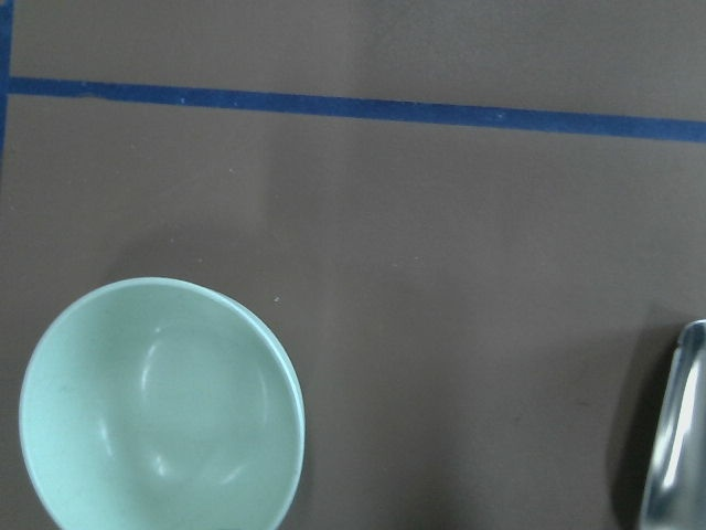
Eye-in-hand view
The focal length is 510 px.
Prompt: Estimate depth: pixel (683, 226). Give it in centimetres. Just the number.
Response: 24.7

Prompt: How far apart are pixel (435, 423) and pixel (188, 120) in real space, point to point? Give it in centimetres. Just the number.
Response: 21.0

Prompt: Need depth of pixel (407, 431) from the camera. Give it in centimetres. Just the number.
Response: 26.9

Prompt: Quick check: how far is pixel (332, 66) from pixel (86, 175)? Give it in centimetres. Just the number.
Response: 15.1

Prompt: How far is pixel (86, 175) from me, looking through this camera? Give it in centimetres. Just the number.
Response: 28.8

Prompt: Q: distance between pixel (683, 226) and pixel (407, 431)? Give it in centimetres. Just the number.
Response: 17.0

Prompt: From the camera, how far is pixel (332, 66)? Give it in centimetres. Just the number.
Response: 26.7

